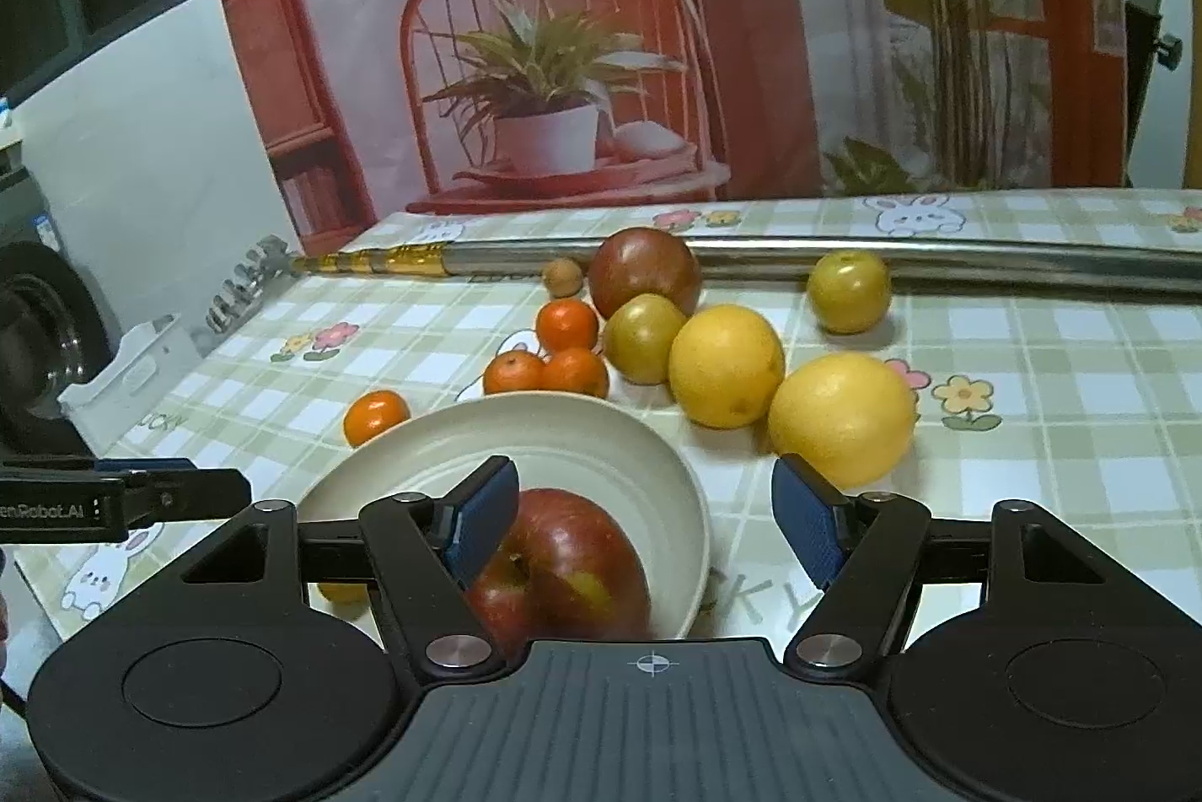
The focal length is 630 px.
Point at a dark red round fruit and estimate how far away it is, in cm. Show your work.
Location: (639, 260)
Endpoints: (587, 274), (699, 269)
Size in the image = sqrt((699 - 587)^2 + (274 - 269)^2) = 112 px
Real size ≈ 6.5 cm
Depth = focal length * real size / size in the image = 630 * 6.5 / 112 = 36.6 cm
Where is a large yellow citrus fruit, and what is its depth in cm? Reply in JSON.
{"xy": [845, 412], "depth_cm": 22.3}
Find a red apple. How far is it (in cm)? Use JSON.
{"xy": [564, 576], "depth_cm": 16.7}
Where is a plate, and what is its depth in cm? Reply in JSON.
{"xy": [573, 443], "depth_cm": 28.6}
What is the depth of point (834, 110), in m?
0.660
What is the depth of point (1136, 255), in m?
0.293
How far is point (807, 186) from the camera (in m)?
0.719
